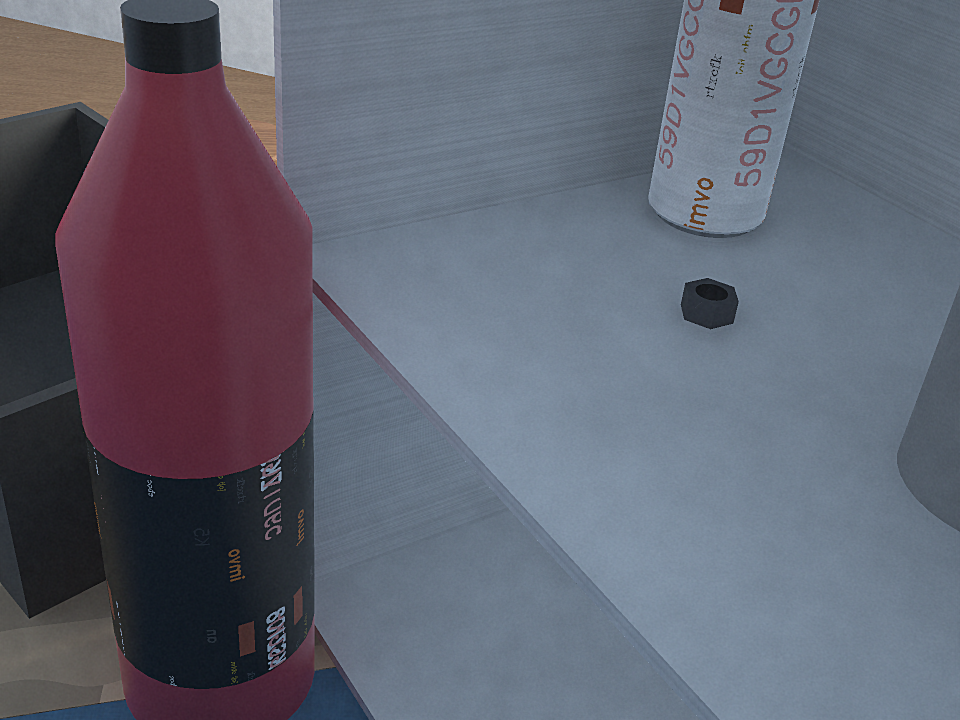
the camera and the nut at column 709, row 303 more than 80 centimetres apart? (Y/N) N.
Which is at less depth: the bottle at column 195, row 383 or the surface at column 136, row 635? The nearer one is the bottle at column 195, row 383.
Report the depth difference of the surface at column 329, row 551 with respect to the surface at column 764, row 295. About 10.8 centimetres further away.
How far back from the lens is the surface at column 485, row 652? Roughly 53.7 centimetres.
need distance the surface at column 485, row 652 to the nut at column 709, row 303 About 21.6 centimetres.
the depth at the surface at column 601, row 138? Close to 51.2 centimetres.
Compute the depth of the surface at column 945, row 288 in camera coordinates. Maybe 46.8 centimetres.
Give me the range from the camera to the surface at column 316, row 646. I'd estimate 54.0 centimetres.
